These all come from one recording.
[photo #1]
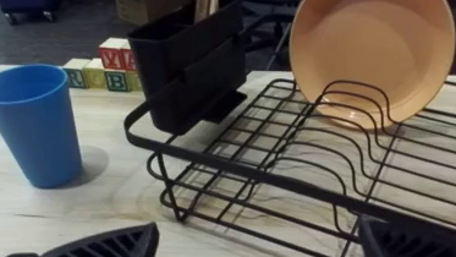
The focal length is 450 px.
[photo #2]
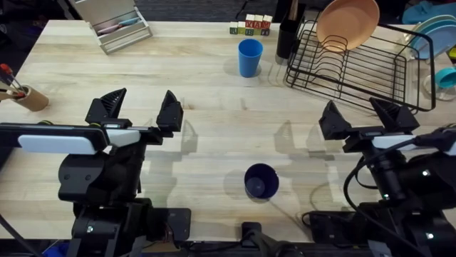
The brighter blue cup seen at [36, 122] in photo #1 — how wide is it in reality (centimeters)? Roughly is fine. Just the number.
7
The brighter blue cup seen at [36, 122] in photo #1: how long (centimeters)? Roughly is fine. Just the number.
12
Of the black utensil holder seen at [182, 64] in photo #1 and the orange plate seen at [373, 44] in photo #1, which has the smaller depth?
black utensil holder
